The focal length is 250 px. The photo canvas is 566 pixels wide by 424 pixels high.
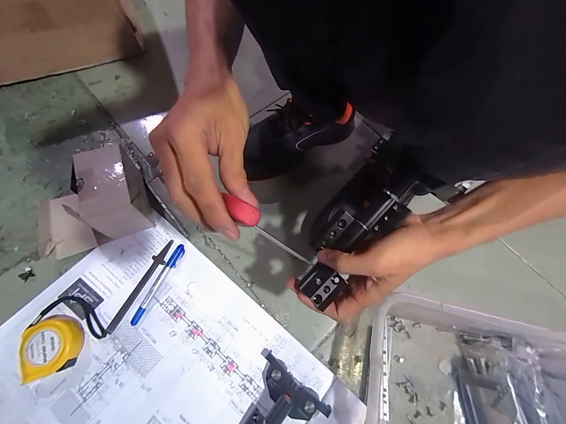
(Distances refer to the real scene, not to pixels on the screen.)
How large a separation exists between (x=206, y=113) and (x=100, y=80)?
51.2 centimetres

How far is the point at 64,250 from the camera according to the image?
0.40 m

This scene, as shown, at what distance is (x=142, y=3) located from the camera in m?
0.62

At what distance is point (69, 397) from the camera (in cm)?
32.9

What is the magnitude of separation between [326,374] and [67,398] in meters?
0.34

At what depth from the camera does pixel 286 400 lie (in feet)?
1.06

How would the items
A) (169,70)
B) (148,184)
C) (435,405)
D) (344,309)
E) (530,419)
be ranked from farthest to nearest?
1. (169,70)
2. (148,184)
3. (435,405)
4. (530,419)
5. (344,309)

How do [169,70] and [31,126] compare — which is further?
[169,70]

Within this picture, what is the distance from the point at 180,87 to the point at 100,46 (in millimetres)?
172

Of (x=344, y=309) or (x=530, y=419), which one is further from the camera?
(x=530, y=419)

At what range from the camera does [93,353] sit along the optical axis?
352 millimetres

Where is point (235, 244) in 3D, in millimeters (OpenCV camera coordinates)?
(-82, 56, 434)

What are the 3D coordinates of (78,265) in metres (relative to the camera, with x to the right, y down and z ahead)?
(-0.311, 0.081, 0.387)

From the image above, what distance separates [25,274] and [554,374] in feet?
2.48

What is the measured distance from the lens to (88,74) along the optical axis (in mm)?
531

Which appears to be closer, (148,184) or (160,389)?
(160,389)

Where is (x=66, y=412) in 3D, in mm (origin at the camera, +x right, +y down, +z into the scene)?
(-275, 256, 323)

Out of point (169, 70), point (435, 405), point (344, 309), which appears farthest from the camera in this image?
point (169, 70)

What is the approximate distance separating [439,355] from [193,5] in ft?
1.89

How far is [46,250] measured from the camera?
386 millimetres

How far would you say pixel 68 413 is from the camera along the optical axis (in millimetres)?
324

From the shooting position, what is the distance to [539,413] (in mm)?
308

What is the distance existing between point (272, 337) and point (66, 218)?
381mm
